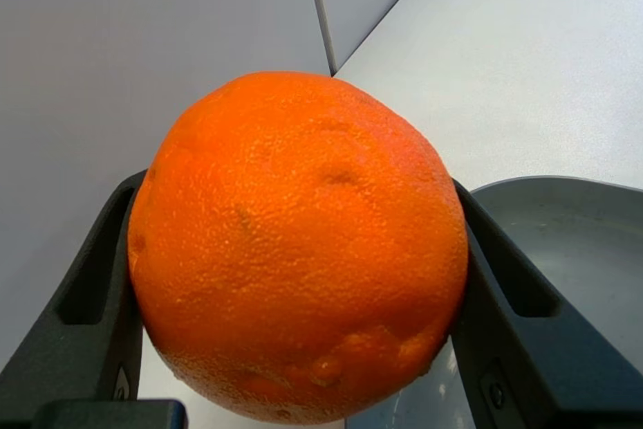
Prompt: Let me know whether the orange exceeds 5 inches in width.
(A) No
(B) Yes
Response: (A) No

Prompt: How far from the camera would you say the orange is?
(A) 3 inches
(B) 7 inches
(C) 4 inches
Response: (A) 3 inches

